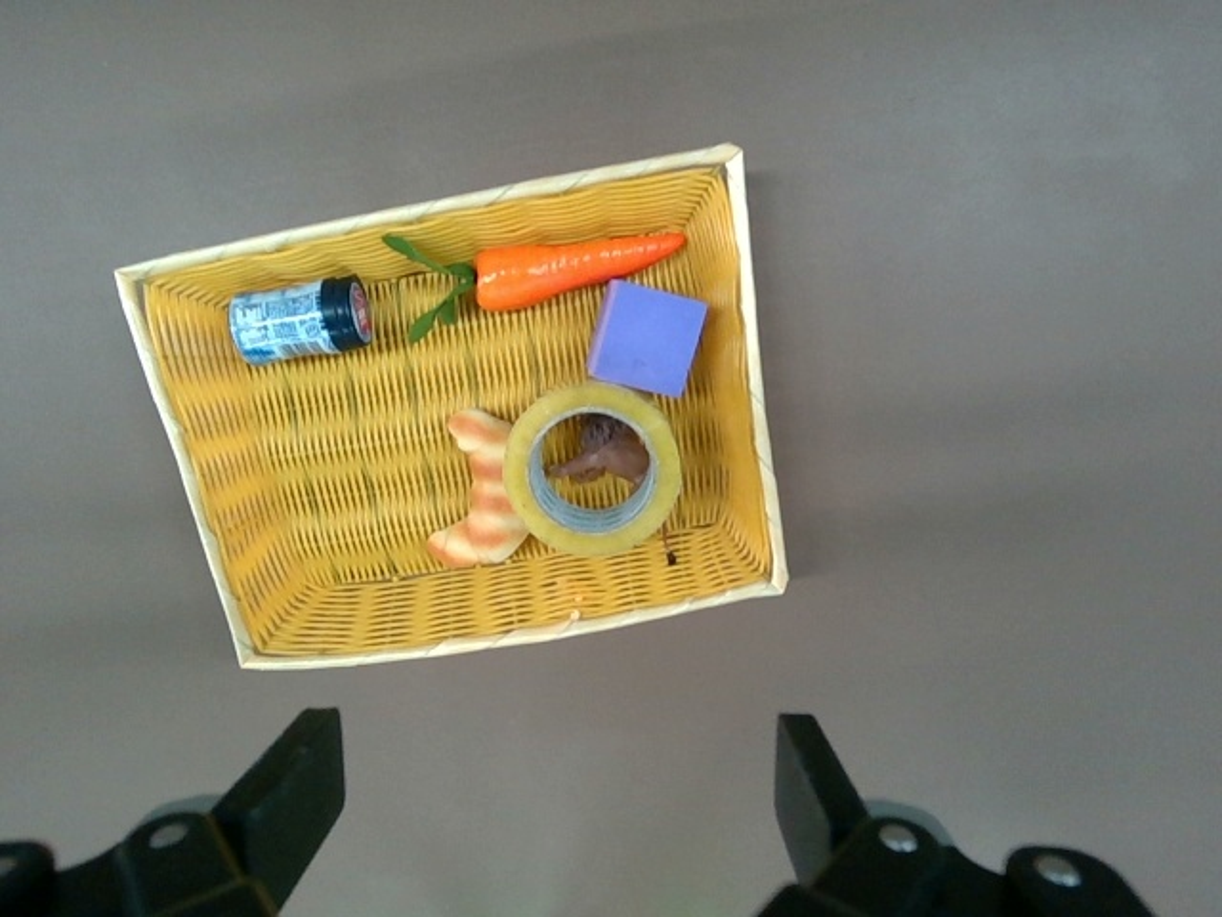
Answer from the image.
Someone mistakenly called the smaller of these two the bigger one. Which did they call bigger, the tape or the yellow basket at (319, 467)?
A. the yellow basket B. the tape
B. the tape
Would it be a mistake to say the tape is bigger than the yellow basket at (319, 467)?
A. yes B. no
A. yes
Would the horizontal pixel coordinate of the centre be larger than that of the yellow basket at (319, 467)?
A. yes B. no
A. yes
